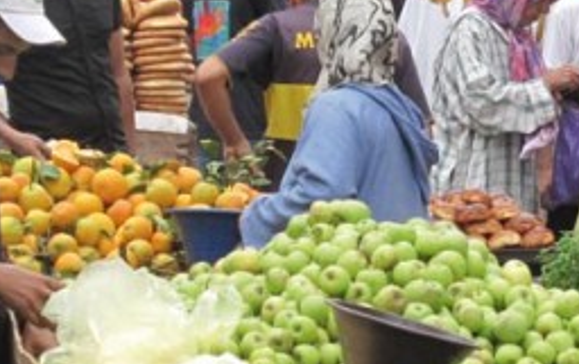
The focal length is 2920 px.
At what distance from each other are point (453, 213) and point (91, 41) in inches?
65.5

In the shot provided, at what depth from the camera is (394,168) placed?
8.07m

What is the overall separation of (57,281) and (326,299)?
2.35 ft

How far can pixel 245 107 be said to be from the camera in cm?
1100

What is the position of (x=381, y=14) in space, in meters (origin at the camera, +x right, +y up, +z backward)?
(0.26, 0.47, -8.19)

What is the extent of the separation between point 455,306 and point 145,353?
2.62 feet

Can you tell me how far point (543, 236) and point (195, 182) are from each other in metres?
1.17

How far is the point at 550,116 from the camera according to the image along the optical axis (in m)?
10.3

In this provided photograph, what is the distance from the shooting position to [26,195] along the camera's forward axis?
29.1 ft

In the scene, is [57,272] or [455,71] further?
[455,71]

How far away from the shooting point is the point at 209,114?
10.0 metres

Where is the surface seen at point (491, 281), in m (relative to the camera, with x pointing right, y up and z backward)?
(0.49, -0.24, -7.13)

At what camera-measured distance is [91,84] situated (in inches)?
412

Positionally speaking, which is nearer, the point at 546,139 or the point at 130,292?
the point at 130,292

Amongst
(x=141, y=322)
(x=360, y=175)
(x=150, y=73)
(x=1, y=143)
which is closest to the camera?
(x=141, y=322)

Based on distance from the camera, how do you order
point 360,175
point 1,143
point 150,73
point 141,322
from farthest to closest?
point 150,73, point 1,143, point 360,175, point 141,322

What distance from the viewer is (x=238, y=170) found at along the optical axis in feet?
30.8

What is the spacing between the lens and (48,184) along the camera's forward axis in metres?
8.96

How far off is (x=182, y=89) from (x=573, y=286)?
4.78 m

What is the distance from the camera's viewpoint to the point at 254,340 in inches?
266

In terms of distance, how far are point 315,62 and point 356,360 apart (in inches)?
160

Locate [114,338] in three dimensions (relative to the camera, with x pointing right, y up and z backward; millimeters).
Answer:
(-394, -351, -6607)

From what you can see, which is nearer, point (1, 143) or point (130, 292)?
point (130, 292)
